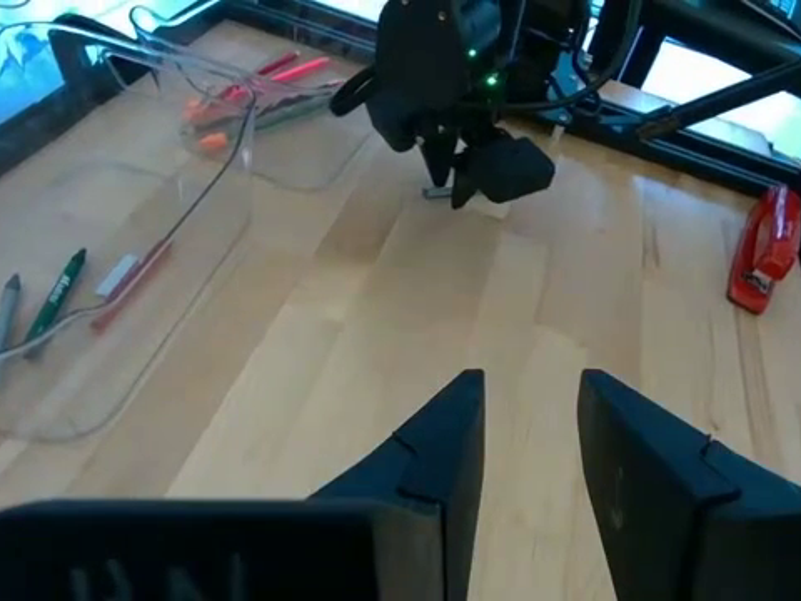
How far in the gripper's pointing direction does the pen at [65, 282] lie beyond the fingertips in centimeters?
Something like 25.5 cm.
Camera view: the pen at [65, 282] left or right of the gripper?
I'd say left.
